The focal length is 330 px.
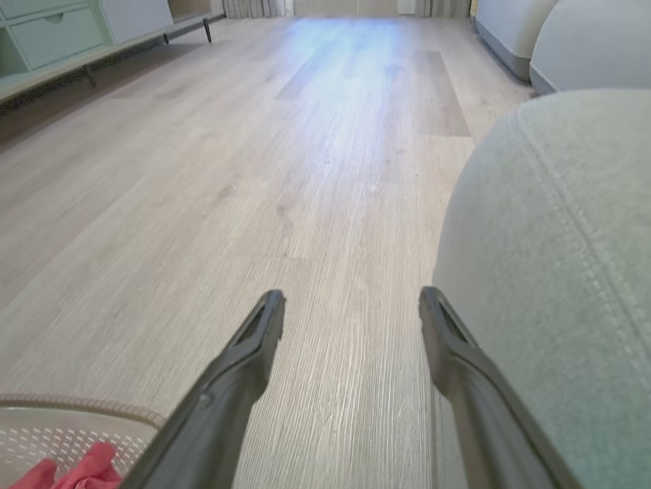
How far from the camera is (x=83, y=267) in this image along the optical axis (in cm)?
68.3

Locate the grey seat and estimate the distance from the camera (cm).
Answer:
(628, 272), 12.6 cm

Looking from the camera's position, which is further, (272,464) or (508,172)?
(272,464)

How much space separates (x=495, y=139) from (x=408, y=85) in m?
1.315

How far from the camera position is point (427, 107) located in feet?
4.042

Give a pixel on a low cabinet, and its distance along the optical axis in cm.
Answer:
(17, 41), 108.6 cm

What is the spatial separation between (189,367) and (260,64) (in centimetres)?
172.2

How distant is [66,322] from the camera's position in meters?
0.582

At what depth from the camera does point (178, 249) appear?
0.705 meters

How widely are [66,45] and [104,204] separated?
0.860m

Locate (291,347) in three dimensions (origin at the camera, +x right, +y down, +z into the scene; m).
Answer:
(-0.050, 0.155, 0.513)

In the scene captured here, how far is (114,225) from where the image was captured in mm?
779

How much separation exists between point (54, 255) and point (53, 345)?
0.830 ft

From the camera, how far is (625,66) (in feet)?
2.259

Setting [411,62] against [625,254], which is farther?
[411,62]

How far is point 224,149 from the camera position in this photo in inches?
41.38

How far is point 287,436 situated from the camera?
0.419m

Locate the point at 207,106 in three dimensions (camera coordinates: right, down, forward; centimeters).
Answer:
(-45.4, -53.2, 133.5)

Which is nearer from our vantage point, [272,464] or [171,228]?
[272,464]
